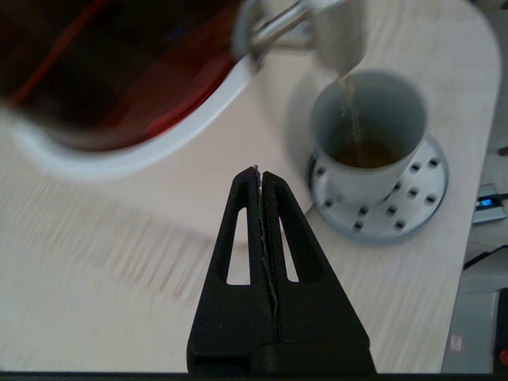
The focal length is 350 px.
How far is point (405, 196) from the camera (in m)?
0.305
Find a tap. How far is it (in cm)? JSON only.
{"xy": [319, 25], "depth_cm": 15.1}
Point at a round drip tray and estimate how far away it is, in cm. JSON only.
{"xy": [385, 221], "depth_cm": 30.3}
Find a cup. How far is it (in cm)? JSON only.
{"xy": [366, 151], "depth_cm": 30.6}
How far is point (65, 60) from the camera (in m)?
0.142
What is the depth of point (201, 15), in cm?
16.0
